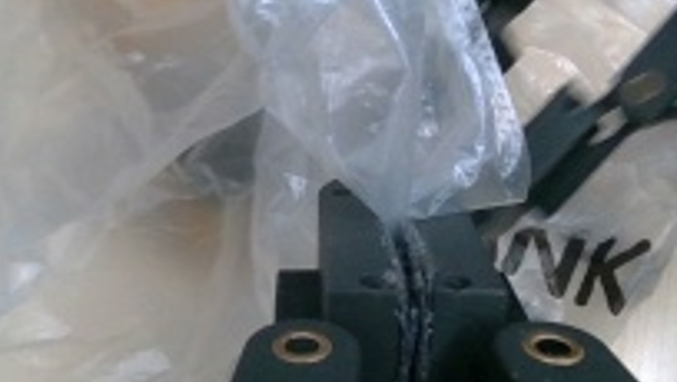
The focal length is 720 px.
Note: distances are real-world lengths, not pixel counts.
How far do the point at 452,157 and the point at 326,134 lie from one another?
20 millimetres

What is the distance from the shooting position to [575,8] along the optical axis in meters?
0.323

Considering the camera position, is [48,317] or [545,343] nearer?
[545,343]

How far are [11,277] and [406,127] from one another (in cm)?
19.5

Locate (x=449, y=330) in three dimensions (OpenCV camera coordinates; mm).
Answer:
(12, 16, 81)

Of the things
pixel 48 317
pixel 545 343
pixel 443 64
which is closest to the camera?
pixel 545 343

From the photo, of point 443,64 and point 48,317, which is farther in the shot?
point 48,317

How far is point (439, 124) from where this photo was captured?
11.3 cm

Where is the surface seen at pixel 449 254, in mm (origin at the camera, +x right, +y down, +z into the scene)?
(14, 8, 90)

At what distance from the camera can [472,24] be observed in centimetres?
11.6

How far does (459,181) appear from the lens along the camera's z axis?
109 millimetres

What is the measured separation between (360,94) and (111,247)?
17.5 cm

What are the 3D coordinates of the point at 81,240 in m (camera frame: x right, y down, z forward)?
(-0.092, 0.018, 0.255)

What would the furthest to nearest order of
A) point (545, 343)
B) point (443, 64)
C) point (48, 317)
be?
point (48, 317) > point (443, 64) > point (545, 343)

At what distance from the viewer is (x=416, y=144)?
111mm

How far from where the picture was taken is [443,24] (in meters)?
0.116

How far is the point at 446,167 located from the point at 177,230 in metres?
0.167

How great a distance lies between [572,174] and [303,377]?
87 millimetres

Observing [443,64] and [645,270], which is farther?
[645,270]

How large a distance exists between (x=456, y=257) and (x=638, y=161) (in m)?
0.184

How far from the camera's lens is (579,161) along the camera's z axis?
13.6 cm

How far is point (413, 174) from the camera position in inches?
4.30

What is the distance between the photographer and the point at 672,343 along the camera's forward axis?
0.268m
